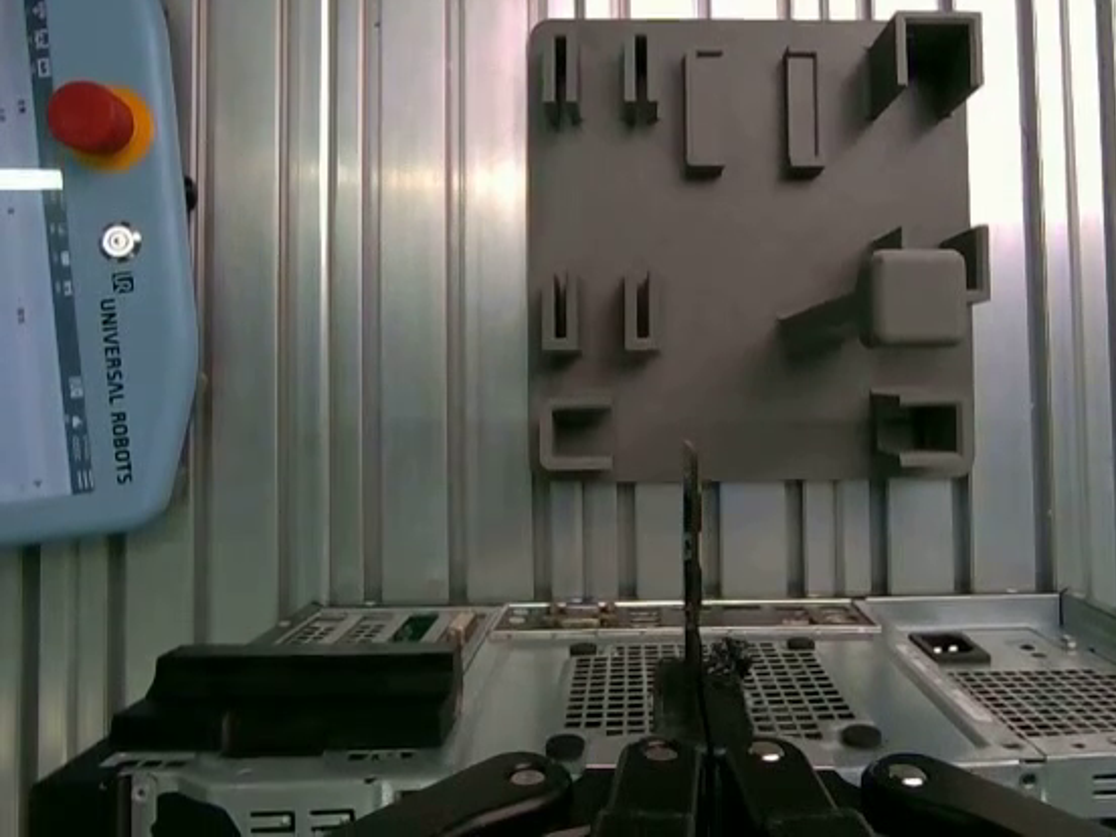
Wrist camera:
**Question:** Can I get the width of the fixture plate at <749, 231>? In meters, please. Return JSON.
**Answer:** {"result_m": 0.203}

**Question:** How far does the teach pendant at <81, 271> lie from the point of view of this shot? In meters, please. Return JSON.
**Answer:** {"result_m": 0.340}

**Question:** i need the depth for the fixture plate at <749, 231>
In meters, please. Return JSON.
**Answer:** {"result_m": 0.374}

